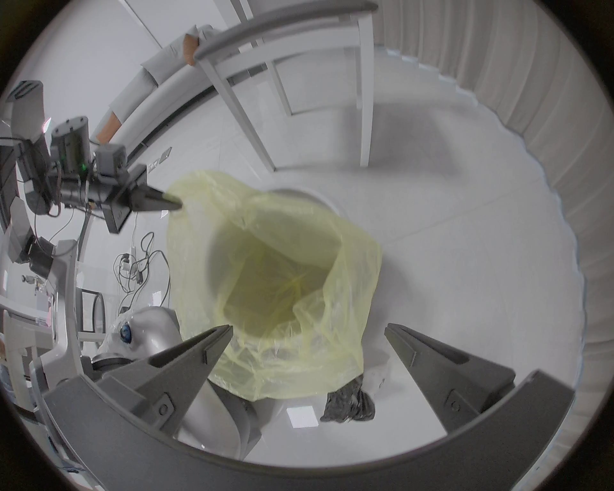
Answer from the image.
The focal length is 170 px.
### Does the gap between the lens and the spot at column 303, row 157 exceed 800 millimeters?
no

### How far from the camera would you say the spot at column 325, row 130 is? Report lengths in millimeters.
approx. 589 millimeters

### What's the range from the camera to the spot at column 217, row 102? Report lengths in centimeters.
approx. 104.0 centimeters

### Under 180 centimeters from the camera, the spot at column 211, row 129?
yes

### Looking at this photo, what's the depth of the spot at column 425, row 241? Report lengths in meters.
approx. 0.379 meters

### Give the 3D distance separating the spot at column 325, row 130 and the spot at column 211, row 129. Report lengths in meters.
approx. 0.789 meters

